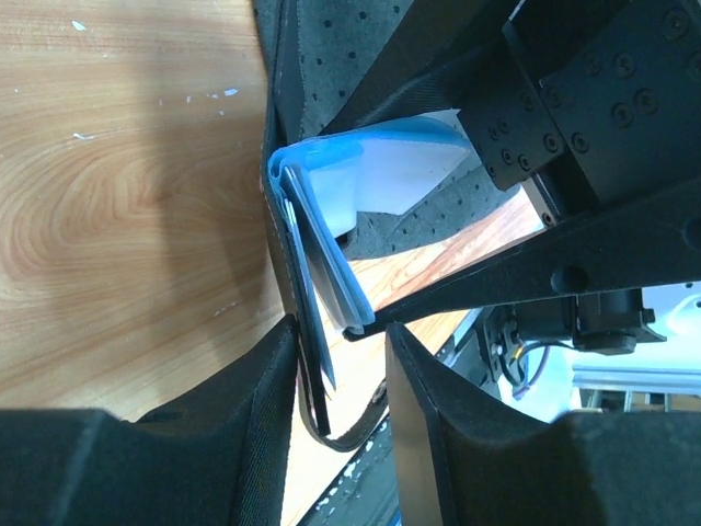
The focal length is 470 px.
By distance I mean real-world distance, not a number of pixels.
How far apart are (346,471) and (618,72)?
0.241m

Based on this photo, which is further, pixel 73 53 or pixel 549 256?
pixel 73 53

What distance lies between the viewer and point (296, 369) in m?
0.134

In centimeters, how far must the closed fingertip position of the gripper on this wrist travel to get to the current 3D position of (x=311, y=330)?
1.7

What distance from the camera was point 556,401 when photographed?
71.0 cm

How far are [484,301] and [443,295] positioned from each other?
0.013m

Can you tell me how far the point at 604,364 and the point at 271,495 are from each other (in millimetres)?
799

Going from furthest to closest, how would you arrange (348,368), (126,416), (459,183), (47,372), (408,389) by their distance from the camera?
1. (459,183)
2. (348,368)
3. (126,416)
4. (47,372)
5. (408,389)

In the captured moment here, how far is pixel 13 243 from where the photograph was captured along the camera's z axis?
14.4 centimetres

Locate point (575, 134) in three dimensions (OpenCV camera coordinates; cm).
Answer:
(6.2, -3.6, 13.1)

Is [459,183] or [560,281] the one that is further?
[459,183]

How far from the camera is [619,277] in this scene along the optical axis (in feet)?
0.371

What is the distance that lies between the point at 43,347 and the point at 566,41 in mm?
182

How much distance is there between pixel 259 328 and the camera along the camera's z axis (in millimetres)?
226

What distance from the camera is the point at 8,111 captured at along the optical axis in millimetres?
145

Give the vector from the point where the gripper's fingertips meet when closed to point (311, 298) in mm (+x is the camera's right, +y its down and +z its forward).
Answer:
(-9, -10, -14)

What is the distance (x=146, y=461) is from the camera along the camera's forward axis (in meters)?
0.044

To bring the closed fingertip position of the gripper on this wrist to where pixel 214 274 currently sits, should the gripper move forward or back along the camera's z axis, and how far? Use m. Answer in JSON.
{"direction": "forward", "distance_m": 0.058}

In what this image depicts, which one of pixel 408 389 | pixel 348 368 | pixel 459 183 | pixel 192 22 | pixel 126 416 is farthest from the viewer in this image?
pixel 459 183

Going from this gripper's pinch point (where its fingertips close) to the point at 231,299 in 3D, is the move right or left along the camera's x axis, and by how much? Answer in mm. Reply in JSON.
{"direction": "left", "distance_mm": 52}

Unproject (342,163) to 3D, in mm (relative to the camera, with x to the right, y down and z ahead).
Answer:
(-3, -32, 153)

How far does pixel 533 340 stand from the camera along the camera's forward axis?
514mm

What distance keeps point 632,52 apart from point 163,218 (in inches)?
6.43

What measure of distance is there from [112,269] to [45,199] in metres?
0.031

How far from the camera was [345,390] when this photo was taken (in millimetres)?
280

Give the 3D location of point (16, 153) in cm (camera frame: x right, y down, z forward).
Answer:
(-10.5, -3.4, 14.7)

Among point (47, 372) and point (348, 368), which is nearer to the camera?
point (47, 372)
